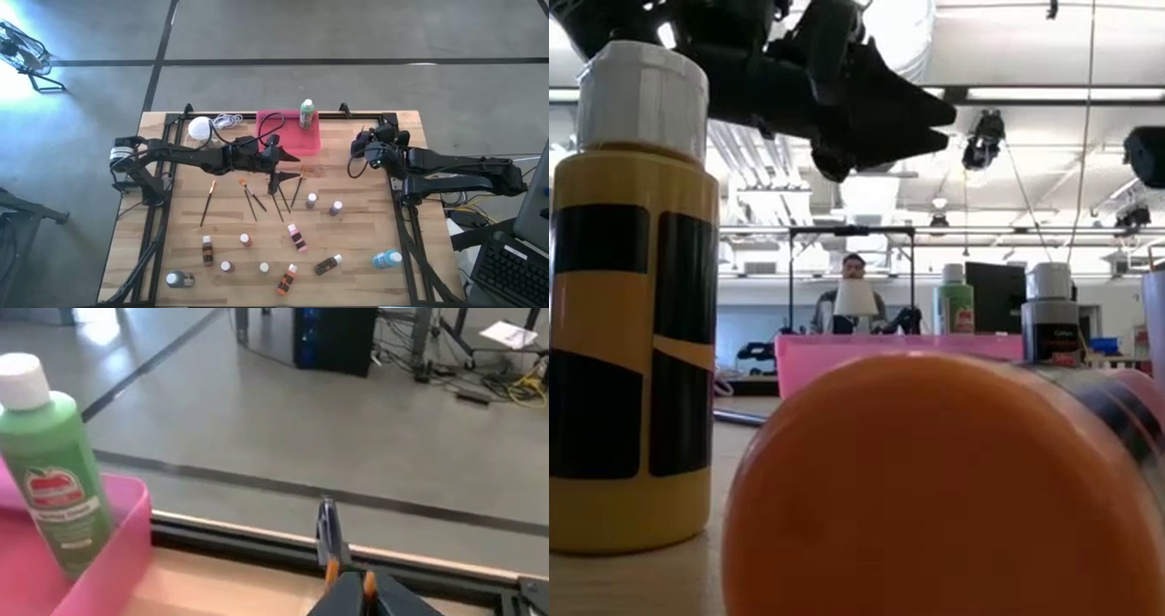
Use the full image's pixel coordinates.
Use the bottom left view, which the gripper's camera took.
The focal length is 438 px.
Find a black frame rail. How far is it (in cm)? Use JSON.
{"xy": [439, 580], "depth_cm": 34.4}
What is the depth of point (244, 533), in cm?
36.6
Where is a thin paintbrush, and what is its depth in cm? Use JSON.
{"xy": [327, 537], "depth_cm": 34.7}
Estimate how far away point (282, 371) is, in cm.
258.0
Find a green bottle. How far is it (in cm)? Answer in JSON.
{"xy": [47, 470], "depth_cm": 26.1}
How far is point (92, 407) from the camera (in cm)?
213.5
